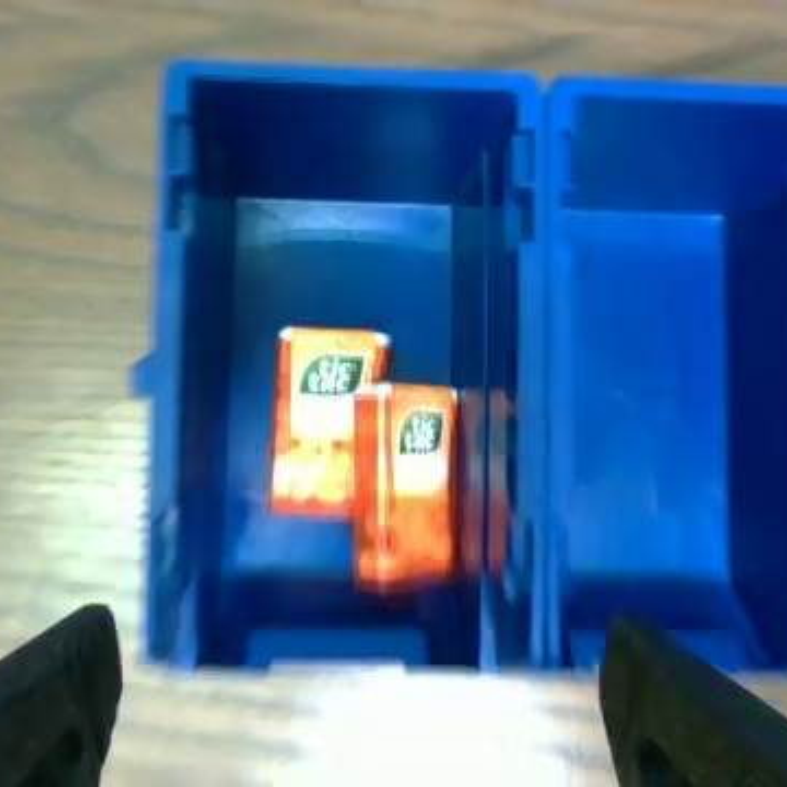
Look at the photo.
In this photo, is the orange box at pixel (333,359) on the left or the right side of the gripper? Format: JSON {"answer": "left"}
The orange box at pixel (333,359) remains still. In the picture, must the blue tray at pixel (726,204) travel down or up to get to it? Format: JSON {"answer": "down"}
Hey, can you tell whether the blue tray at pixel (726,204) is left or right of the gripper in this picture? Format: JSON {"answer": "right"}
